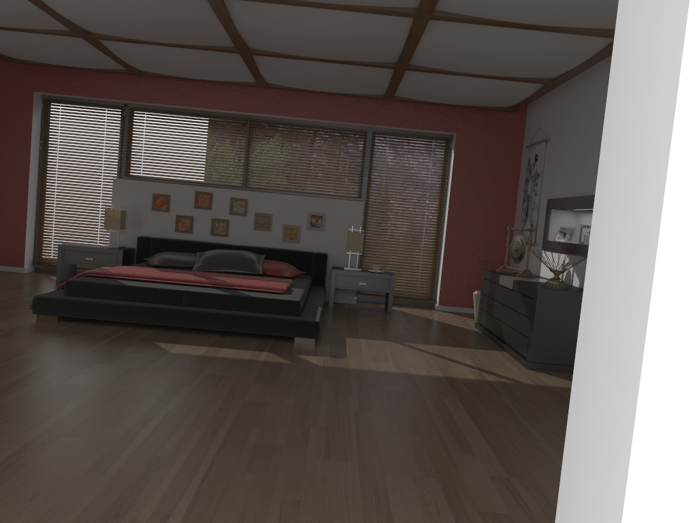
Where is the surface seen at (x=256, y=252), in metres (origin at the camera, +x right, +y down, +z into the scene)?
(-1.04, -0.10, 6.83)

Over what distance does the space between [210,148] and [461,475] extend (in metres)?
5.64

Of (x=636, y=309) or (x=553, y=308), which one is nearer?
(x=636, y=309)

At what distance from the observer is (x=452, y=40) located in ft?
14.4

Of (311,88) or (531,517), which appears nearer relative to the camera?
(531,517)

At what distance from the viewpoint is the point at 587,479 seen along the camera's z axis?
87 centimetres

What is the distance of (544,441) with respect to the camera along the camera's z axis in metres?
2.95

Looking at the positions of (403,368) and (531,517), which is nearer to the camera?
(531,517)

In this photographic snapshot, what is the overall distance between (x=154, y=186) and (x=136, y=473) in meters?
5.23

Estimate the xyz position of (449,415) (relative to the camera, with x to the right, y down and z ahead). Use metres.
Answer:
(0.54, 0.82, 3.21)

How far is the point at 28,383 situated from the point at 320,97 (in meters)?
4.84

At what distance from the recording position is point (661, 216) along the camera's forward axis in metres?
0.74

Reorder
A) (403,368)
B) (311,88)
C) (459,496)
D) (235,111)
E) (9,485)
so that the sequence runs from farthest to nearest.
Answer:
(235,111) > (311,88) > (403,368) > (459,496) > (9,485)

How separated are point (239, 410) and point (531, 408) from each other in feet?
5.53

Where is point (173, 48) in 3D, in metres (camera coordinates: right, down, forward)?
(-1.57, -1.91, 5.42)

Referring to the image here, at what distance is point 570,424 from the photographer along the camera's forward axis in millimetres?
945

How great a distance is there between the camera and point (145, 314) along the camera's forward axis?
15.0ft

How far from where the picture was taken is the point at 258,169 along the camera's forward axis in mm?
7226

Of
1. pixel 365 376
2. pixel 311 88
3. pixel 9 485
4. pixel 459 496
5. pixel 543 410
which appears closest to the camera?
pixel 9 485

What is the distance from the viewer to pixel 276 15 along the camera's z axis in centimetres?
421

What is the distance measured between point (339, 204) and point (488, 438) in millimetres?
4419

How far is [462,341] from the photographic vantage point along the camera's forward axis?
17.6ft

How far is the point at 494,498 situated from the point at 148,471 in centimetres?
129
